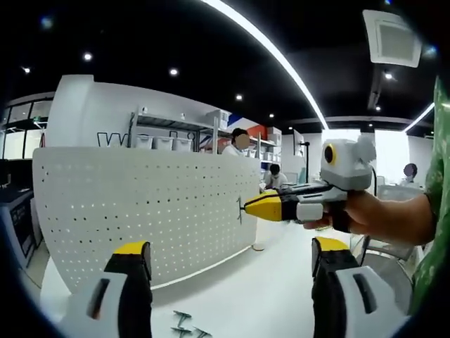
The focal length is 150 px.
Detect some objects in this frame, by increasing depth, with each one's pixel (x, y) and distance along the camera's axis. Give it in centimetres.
1. white storage bin: [143, 141], 188.7 cm
2. gray metal shelving unit: [136, 120], 193.4 cm
3. white storage bin: [162, 143], 207.8 cm
4. white storage bin: [179, 144], 226.6 cm
5. white storage bin: [222, 116], 297.7 cm
6. white storage bin: [268, 156], 422.2 cm
7. white storage bin: [276, 139], 476.0 cm
8. white storage bin: [271, 130], 493.8 cm

